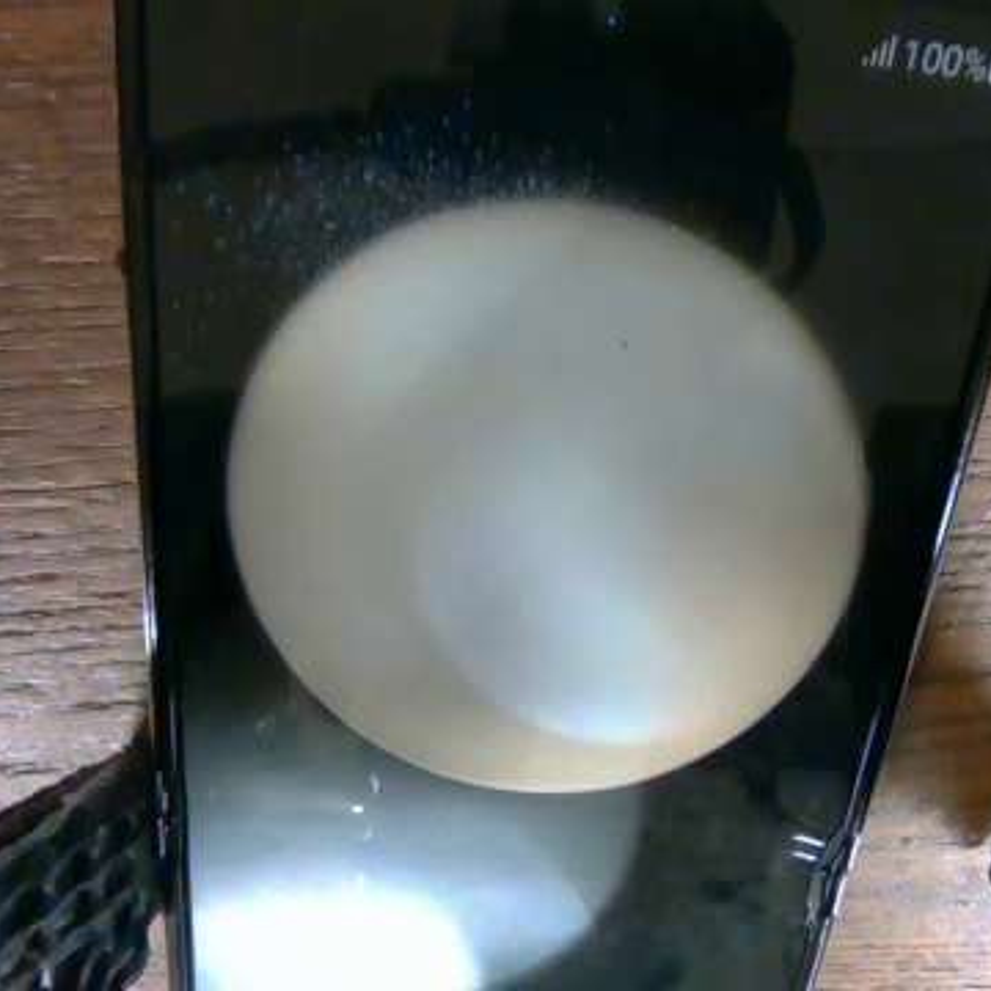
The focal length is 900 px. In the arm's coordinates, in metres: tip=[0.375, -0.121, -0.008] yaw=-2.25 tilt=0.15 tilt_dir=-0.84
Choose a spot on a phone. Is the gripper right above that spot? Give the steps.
Phone: at (821, 128)
Spot straight below the gripper: (597, 808)
Offset right in the image ≈ 0.018 m
Offset up in the image ≈ 0.068 m
Image right, in the arm's axes = (cos(yaw), sin(yaw)) = (cos(-2.25), sin(-2.25)) = (-0.628, -0.778)
Image up, in the arm's axes = (-sin(yaw), cos(yaw)) = (0.778, -0.628)
Move = offset right × image right + offset up × image up = 0.018 × (-0.628, -0.778) + 0.068 × (0.778, -0.628) = (0.042, -0.057) m
New position = tip + move = (0.375, -0.121) + (0.042, -0.057) = (0.417, -0.178) m
Distance to move = √(0.042² + (-0.057)²) = 0.071 m
Lined up (within 0.02 m)? 0.071 ≥ 0.02, so no
